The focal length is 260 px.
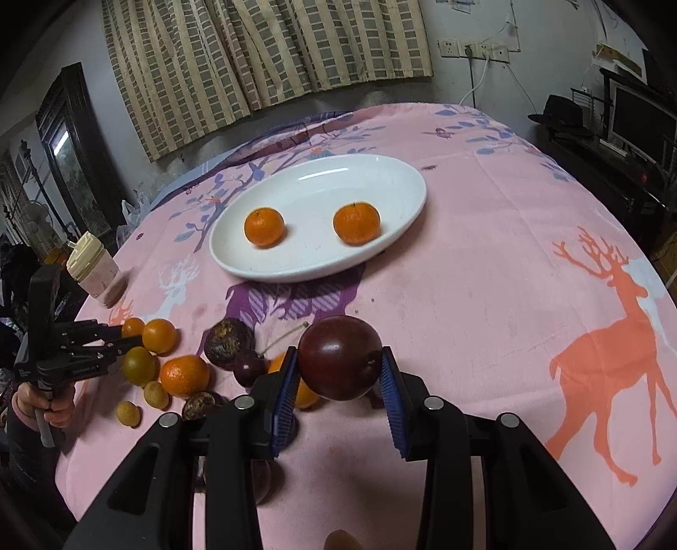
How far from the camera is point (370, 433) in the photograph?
138mm

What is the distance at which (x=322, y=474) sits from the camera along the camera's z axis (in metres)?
0.13

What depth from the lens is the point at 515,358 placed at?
13.9cm

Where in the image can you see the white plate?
(406, 211)

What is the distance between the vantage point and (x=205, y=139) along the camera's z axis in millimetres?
1031

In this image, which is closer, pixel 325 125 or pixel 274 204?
pixel 274 204

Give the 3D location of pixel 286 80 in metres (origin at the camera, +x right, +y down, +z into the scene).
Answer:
(-0.210, -0.816, 0.767)

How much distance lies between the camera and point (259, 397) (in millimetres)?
79

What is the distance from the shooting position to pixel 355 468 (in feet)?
0.41

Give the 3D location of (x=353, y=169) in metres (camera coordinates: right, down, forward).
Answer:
(0.019, -0.174, 0.351)

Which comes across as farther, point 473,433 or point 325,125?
point 325,125

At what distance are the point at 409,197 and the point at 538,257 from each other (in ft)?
0.50

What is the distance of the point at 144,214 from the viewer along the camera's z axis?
1.05m

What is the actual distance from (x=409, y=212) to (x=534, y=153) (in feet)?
0.99

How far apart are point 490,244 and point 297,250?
191mm

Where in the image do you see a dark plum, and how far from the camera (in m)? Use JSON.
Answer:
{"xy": [340, 358], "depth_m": 0.099}

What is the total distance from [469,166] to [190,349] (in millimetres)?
415

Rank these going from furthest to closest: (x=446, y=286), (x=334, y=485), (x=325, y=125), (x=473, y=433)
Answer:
(x=325, y=125) → (x=446, y=286) → (x=334, y=485) → (x=473, y=433)

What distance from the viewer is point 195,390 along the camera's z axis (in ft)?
0.55
